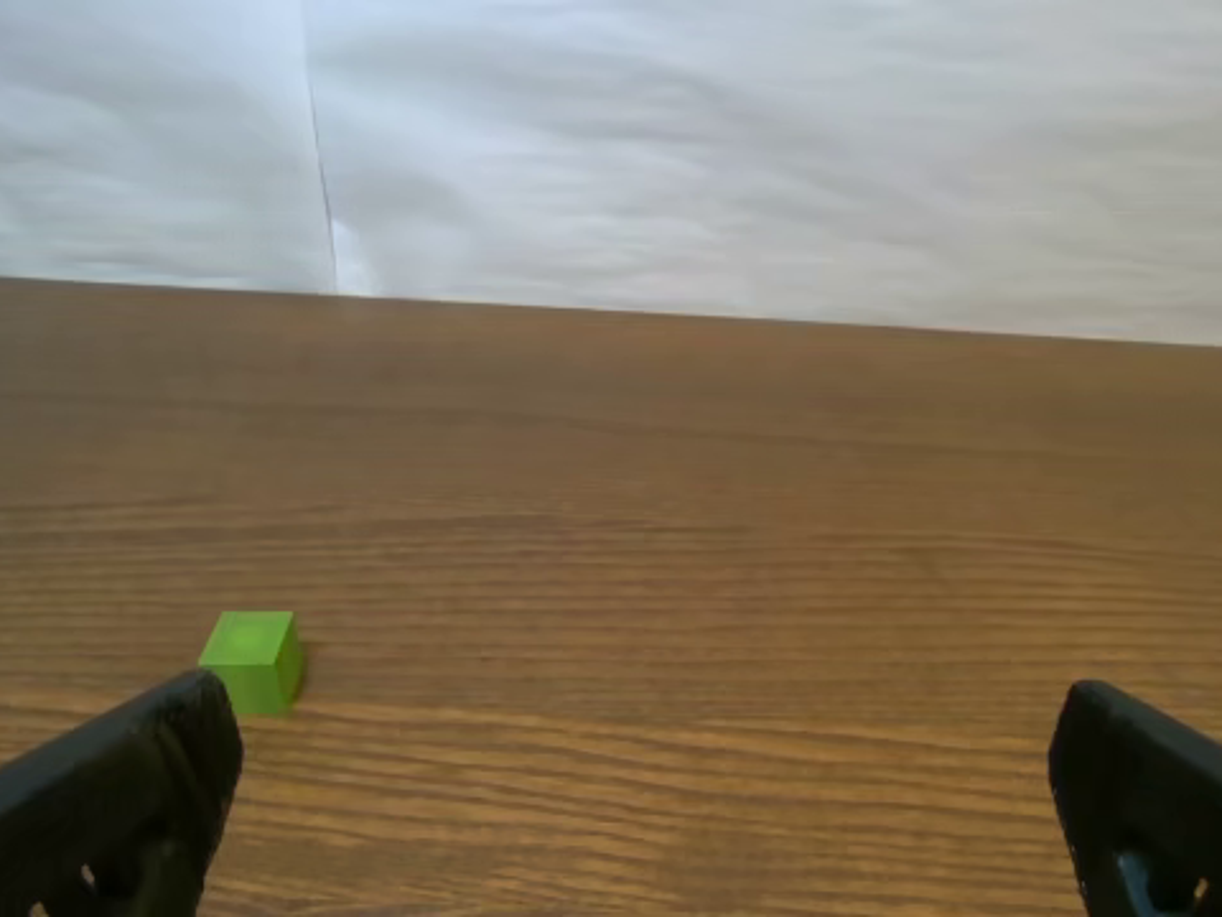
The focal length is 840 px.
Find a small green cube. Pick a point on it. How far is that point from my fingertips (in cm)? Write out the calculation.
Where the fingertips would meet: pixel (643, 723), depth ≈ 9.9 cm
Small green cube: pixel (250, 653), depth ≈ 29.1 cm
Forward = object depth - fingertip depth = 29.1 - 9.9 = 19.2 cm
Right of the fingertips ≈ -13.7 cm
Down from the fingertips ≈ 3.5 cm
Straight-line distance = √(forward² + right² + down²) = √(19.2² + (-13.7)² + 3.5²) = 23.8 cm
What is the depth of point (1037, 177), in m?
0.579
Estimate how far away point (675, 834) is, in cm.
27.2
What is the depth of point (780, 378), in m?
0.557
